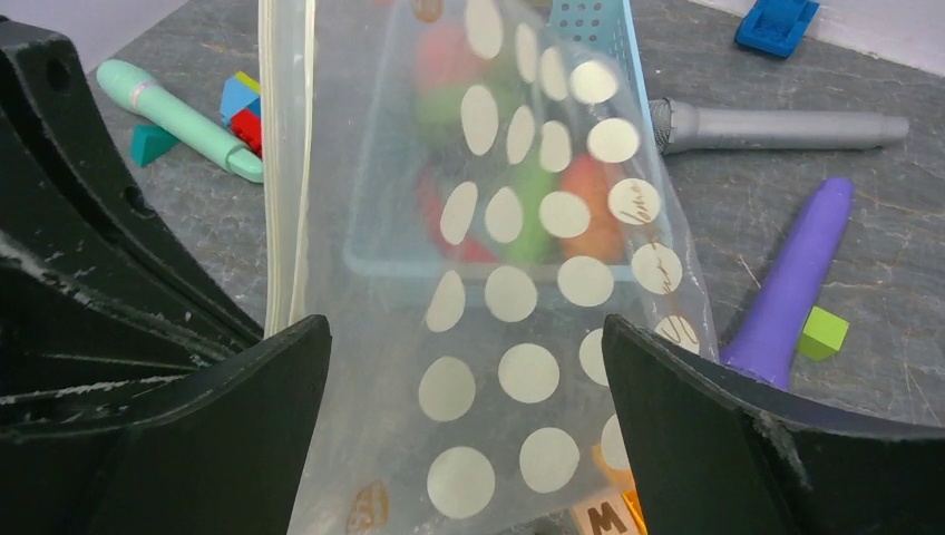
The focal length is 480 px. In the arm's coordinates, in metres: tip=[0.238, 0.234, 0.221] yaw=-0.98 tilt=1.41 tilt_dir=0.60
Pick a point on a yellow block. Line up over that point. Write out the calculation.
Yellow block: at (244, 78)
Where the gripper would land: (489, 444)
Error right in the image: about -0.238 m
Error up in the image: about 0.344 m
Image right, in the arm's axes = (cos(yaw), sin(yaw)) = (cos(-0.98), sin(-0.98)) = (0.557, -0.830)
Image up, in the arm's axes = (-sin(yaw), cos(yaw)) = (0.830, 0.557)
Move = error right * image right + error up * image up = -0.238 * (0.557, -0.830) + 0.344 * (0.830, 0.557) = (0.153, 0.389) m
New position = tip + move = (0.238, 0.234) + (0.153, 0.389) = (0.391, 0.623) m
Distance to move = sqrt(0.153^2 + 0.389^2) = 0.418 m
Lined up before moving (within 0.02 m)? 0.418 >= 0.02, so no
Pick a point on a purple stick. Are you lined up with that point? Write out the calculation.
Purple stick: at (759, 351)
Where the gripper would land: (489, 444)
Error right in the image: about 0.175 m
Error up in the image: about 0.047 m
Image right, in the arm's axes = (cos(yaw), sin(yaw)) = (cos(-0.98), sin(-0.98)) = (0.557, -0.830)
Image up, in the arm's axes = (-sin(yaw), cos(yaw)) = (0.830, 0.557)
Move = error right * image right + error up * image up = 0.175 * (0.557, -0.830) + 0.047 * (0.830, 0.557) = (0.136, -0.119) m
New position = tip + move = (0.238, 0.234) + (0.136, -0.119) = (0.374, 0.115) m
Distance to move = sqrt(0.136^2 + (-0.119)^2) = 0.181 m
Lined up (within 0.02 m)? 0.181 >= 0.02, so no
